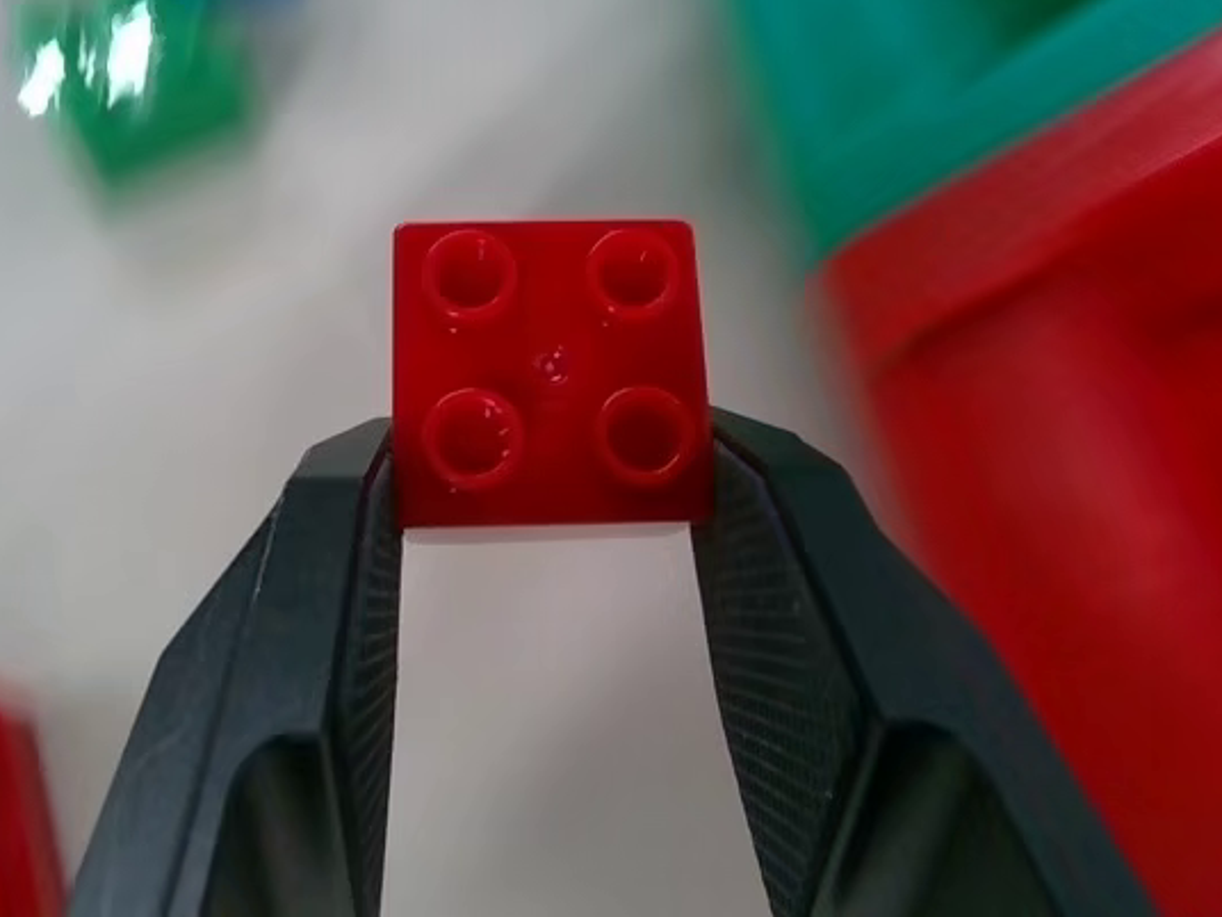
the red block at (555, 372) camera range ... 0.092 metres
true width of the red block at (555, 372) ... 0.032 metres
